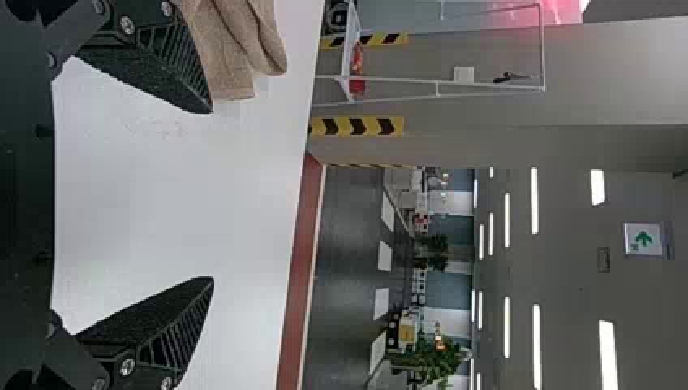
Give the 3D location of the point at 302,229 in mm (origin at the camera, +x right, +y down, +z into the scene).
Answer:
(-377, 294, 2850)

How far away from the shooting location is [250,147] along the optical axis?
440 mm

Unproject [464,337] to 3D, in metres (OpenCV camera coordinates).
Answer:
(4.223, 5.249, 12.820)

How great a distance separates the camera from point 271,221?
50.3 cm

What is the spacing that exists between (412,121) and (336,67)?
693mm

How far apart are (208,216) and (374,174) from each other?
562.0 cm

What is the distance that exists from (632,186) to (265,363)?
3757mm

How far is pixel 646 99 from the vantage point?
1.96m

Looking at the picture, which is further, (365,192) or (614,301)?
(365,192)

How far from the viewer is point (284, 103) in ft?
1.74

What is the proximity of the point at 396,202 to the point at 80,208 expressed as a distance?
8650 mm

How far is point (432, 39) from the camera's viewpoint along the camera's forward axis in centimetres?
235.7

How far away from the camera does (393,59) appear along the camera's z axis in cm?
238.7

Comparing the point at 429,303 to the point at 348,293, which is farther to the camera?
the point at 429,303

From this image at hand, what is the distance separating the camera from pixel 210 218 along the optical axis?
0.36 m

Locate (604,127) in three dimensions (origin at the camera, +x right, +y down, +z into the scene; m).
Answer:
(1.468, -0.379, 2.009)

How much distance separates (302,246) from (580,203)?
3.54m

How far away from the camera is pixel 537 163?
103.49 inches

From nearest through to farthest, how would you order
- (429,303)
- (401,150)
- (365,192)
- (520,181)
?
1. (401,150)
2. (365,192)
3. (520,181)
4. (429,303)

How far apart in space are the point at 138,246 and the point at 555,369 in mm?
5961

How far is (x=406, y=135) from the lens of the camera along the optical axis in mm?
2332

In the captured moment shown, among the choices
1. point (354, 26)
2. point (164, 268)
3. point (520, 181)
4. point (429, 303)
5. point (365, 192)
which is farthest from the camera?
point (429, 303)

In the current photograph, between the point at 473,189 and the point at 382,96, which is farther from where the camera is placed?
the point at 473,189
